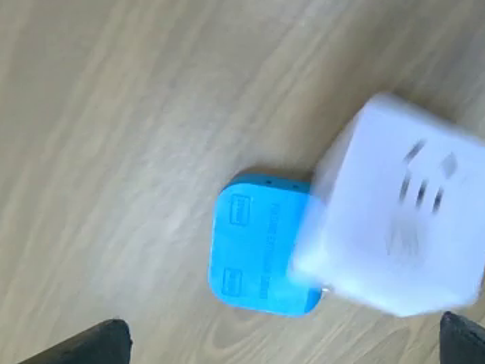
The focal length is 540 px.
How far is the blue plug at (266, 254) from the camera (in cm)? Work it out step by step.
Real span ~ 6.9 cm
Edges: (262, 311), (273, 175)
Span in the image = sqrt((273 - 262)**2 + (311 - 175)**2) = 136 px
Depth = focal length * real span / span in the image = 540 * 6.9 / 136 = 27.4 cm
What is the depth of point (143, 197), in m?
0.270
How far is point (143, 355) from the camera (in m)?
0.310
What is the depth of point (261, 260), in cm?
26.3
